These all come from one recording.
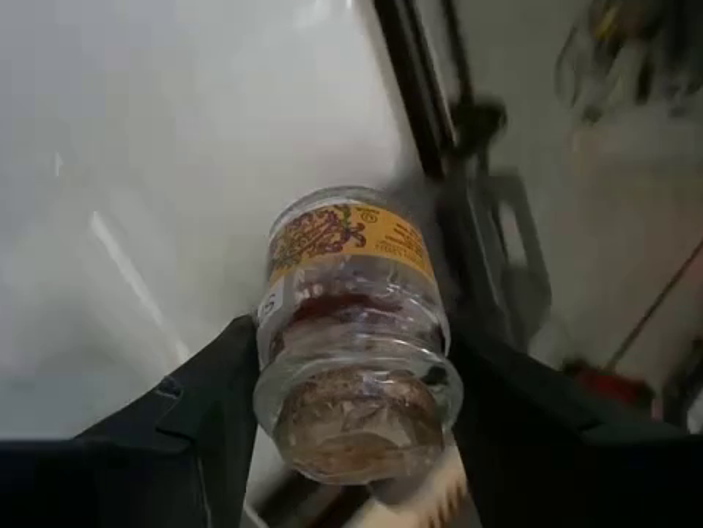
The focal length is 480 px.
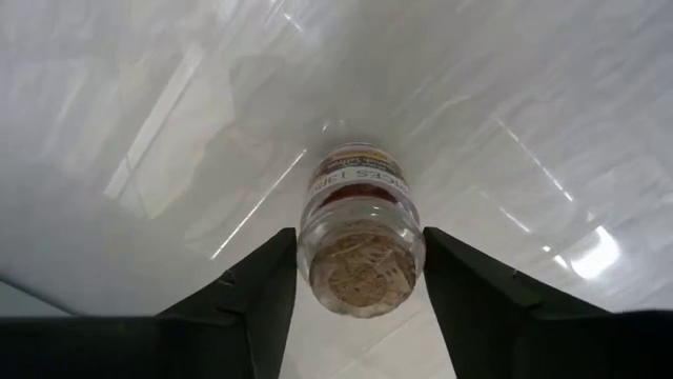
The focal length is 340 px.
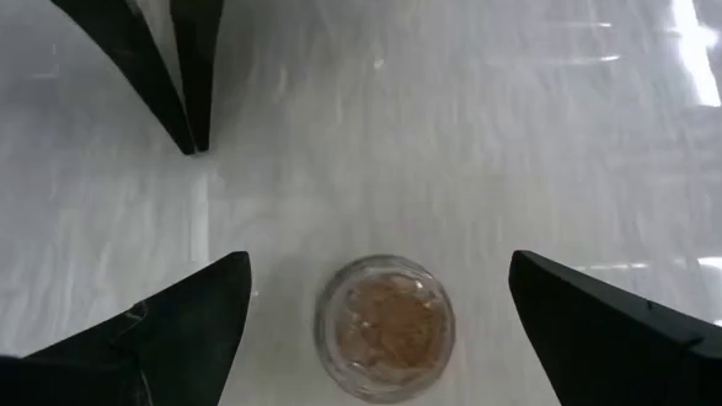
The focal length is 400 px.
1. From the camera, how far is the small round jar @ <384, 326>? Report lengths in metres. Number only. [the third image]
0.16
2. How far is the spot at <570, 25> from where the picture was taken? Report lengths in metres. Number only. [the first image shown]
2.06
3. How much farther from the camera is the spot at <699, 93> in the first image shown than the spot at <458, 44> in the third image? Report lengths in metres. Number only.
2.85
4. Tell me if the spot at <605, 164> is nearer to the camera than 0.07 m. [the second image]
No.
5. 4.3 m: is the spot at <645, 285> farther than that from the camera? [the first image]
No.
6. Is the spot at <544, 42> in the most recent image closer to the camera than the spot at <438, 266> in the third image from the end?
Yes.
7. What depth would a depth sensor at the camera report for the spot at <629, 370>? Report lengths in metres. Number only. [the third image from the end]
3.18
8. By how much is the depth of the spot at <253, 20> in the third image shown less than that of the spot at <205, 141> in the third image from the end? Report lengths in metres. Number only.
0.07
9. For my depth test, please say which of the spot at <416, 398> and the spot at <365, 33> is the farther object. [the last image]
spot at <365, 33>
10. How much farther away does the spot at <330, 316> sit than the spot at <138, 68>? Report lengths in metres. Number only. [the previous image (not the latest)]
0.05
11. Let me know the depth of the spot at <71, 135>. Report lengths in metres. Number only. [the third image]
0.16
